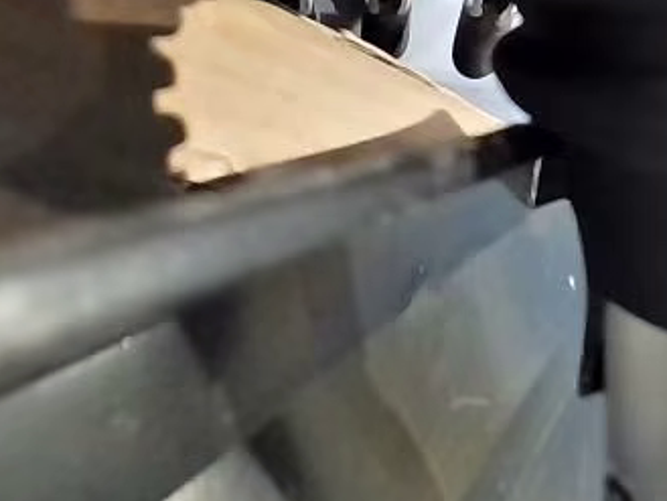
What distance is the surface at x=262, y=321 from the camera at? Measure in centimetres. 8.5 cm
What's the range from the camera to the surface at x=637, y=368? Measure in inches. 2.8 in
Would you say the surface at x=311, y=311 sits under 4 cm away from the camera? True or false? false
